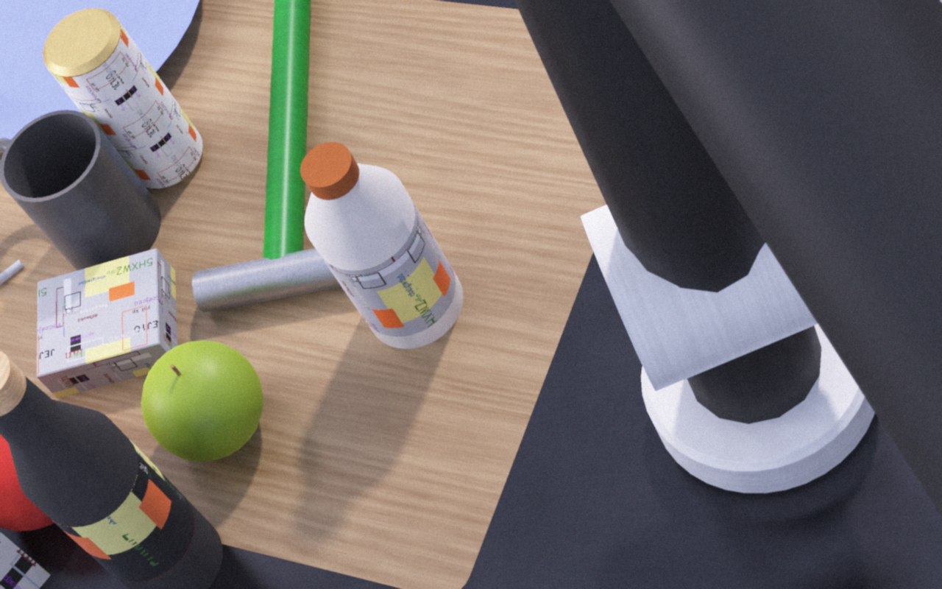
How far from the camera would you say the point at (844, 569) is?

About 107 centimetres

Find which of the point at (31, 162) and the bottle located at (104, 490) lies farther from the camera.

The point at (31, 162)

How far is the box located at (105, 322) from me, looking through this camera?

About 128 centimetres

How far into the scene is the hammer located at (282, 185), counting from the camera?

About 130 centimetres

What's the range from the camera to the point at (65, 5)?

About 147 centimetres

